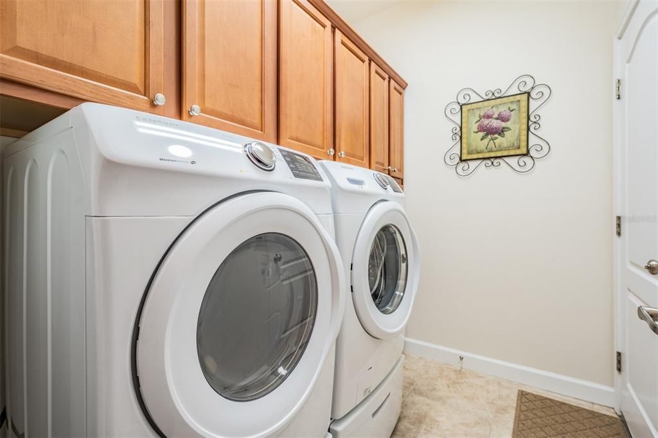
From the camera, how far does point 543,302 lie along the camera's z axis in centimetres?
194

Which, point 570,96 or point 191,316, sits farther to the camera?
point 570,96

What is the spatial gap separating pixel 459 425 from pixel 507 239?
46.4 inches

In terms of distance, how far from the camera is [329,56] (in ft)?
5.07

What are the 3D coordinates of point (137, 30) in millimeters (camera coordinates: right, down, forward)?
(-503, -496, 790)

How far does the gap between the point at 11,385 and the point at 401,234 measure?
4.79ft

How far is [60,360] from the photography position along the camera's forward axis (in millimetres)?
593

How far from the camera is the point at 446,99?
88.3 inches

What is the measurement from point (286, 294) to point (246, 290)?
0.14 meters

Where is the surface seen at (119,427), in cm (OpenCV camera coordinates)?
(-36, 36, 52)

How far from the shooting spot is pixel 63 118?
1.92 feet

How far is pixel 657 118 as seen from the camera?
1.17 meters

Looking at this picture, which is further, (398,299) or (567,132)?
(567,132)

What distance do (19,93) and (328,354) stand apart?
0.99 m

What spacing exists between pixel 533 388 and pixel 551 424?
1.20 ft

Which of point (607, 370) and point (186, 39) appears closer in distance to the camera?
point (186, 39)

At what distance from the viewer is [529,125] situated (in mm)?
1966

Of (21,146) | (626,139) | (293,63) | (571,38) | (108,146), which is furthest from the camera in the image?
(571,38)

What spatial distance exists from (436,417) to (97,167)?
1905mm

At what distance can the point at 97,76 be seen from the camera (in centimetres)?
72

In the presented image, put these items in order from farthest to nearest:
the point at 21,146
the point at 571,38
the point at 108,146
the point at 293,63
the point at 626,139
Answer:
the point at 571,38 → the point at 626,139 → the point at 293,63 → the point at 21,146 → the point at 108,146

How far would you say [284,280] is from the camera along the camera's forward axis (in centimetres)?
85

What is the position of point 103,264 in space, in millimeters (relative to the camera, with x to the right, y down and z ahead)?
(-373, 76, 496)
